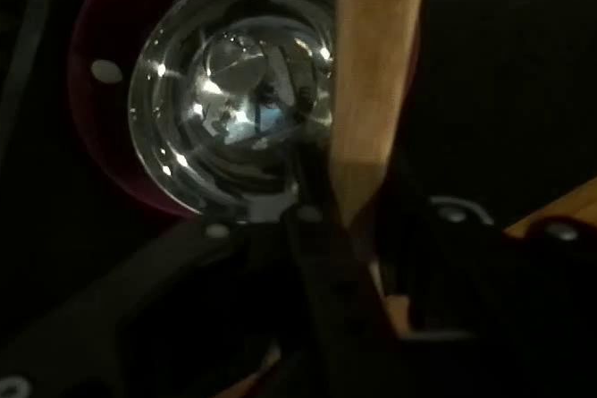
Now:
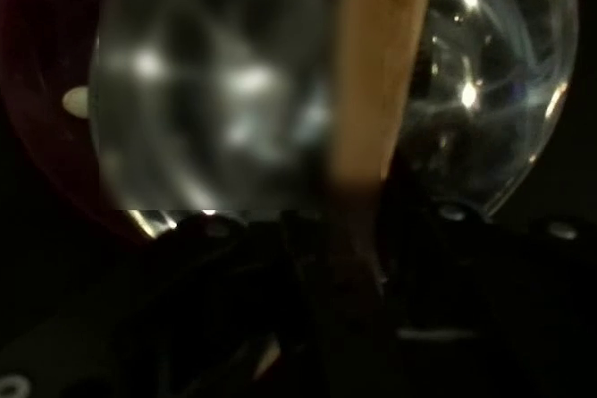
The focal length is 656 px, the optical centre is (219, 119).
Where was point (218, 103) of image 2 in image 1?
[193, 96]
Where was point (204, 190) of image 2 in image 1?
[171, 133]
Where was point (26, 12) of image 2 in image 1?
[99, 5]
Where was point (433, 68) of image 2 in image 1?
[311, 106]
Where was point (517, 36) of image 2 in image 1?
hidden
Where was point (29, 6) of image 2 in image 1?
[101, 3]
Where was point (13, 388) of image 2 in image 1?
on the gripper
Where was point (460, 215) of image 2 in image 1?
on the gripper
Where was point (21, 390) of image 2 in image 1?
on the gripper
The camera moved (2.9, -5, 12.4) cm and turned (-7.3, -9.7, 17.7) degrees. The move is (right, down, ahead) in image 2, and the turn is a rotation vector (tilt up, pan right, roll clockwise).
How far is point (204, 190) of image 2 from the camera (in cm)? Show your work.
Same point in image 1: (171, 133)
Lens distortion: small
With the camera's turn undone = (171, 133) rotated by (7.3, 9.7, -17.7) degrees = (274, 47)
Shift in y = 47 - 190 = -143 px
Pixels from centre = 47 - 119 = -72 px
Depth = (focal length * move down - pixels from centre * move ahead) / shift = (656 * (-5) - (-72) * 12.4) / (-143) = (-3280 - (-892.8)) / (-143) = -2387.2 / (-143) = 16.7 cm
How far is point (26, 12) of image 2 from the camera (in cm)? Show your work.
Same point in image 1: (99, 5)
Lens distortion: small
With the camera's turn undone = (99, 5) rotated by (7.3, 9.7, -17.7) degrees = (166, -53)
Shift in x = 166 - 26 = 140 px
Pixels from centre = 166 - 219 = -53 px
Depth = (focal length * move right - pixels from centre * move ahead) / shift = (656 * 2.9 - (-53) * 12.4) / 140 = (1902.4 - (-657.2)) / 140 = 2559.6 / 140 = 18.3 cm
